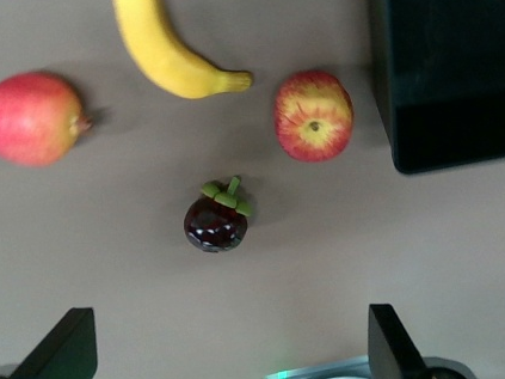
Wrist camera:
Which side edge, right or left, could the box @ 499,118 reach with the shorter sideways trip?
right
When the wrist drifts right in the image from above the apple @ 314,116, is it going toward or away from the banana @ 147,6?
away from
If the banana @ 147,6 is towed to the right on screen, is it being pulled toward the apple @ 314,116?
yes
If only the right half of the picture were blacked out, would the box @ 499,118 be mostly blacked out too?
yes
